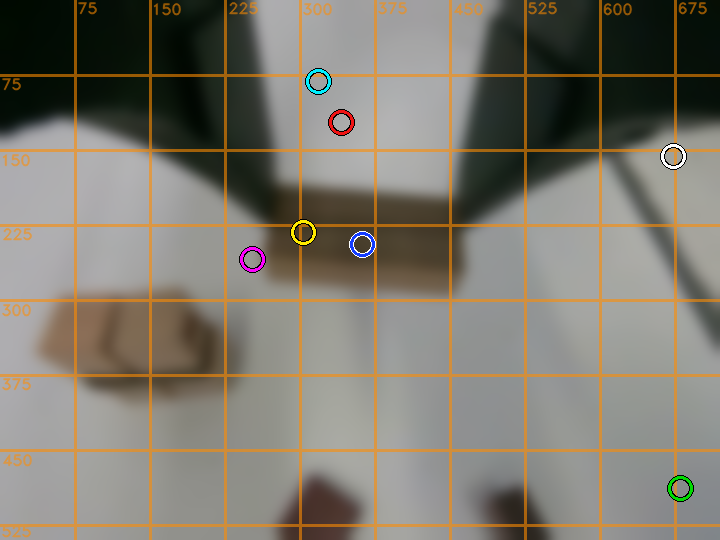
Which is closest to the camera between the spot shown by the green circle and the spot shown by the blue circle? the spot shown by the blue circle
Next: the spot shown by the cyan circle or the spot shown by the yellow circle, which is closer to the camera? the spot shown by the yellow circle
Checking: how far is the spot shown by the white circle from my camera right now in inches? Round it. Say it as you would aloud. twelve inches
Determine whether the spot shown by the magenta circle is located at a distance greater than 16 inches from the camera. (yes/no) no
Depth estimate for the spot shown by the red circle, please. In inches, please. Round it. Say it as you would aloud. fifteen inches
